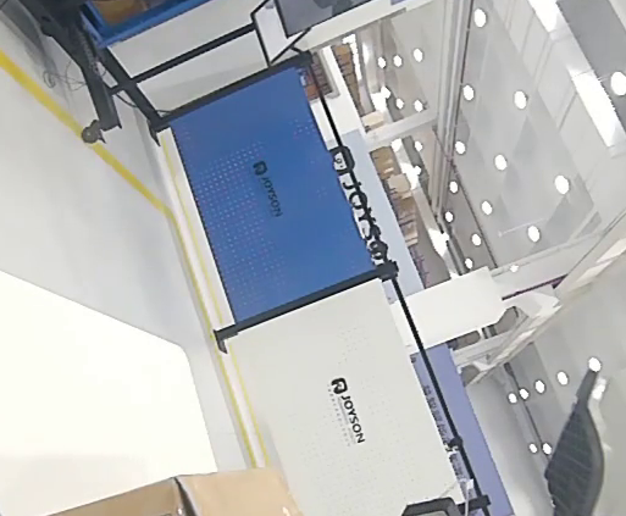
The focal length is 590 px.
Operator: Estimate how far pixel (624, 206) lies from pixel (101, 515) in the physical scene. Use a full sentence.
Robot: Pixel (624, 206) lies at a distance from pixel (101, 515) of about 6.15 metres.
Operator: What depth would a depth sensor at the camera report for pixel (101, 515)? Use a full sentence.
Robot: The distance between the lens and pixel (101, 515) is 0.35 metres.
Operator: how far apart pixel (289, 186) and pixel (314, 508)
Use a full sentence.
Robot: The segment joining pixel (289, 186) and pixel (314, 508) has a length of 1.88 metres.
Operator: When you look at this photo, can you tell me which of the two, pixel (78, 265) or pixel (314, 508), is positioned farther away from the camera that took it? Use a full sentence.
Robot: Of the pair pixel (78, 265) and pixel (314, 508), the one farther out is pixel (314, 508).
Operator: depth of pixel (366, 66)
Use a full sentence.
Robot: In camera coordinates, pixel (366, 66) has a depth of 6.94 metres.
